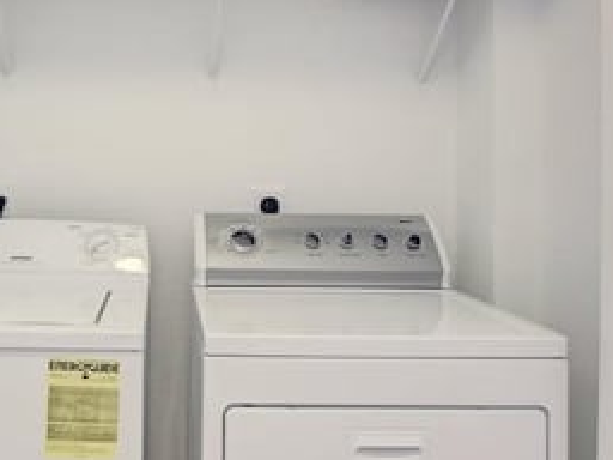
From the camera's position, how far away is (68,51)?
81.6 inches

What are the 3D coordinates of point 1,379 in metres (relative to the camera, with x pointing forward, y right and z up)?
(1.37, -0.63, -0.31)

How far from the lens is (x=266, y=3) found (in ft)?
7.23

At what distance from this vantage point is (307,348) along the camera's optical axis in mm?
1471

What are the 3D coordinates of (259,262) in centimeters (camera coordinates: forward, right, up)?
(204, -15, -9)

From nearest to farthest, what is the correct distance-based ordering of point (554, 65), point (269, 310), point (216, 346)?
point (216, 346)
point (269, 310)
point (554, 65)

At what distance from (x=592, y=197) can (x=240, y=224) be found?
2.97 feet

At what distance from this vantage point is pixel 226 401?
1444mm

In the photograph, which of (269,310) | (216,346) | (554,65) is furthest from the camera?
(554,65)

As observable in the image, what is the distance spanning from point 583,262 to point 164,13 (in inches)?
54.3

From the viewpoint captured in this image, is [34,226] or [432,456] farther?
[34,226]

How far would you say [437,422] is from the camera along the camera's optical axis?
153cm

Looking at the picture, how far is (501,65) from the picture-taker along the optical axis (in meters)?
2.10

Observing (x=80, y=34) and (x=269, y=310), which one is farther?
(x=80, y=34)

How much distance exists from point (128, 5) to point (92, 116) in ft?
1.24

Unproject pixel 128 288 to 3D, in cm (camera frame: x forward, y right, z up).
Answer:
(178, -47, -15)

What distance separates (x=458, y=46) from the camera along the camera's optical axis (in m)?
2.34

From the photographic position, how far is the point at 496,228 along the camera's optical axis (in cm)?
214

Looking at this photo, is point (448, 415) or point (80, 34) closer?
point (448, 415)

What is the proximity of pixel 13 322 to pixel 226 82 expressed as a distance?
1.10 meters

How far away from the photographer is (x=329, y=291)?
2045 mm

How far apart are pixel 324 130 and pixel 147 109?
22.9 inches

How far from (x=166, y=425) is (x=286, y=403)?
0.95 meters
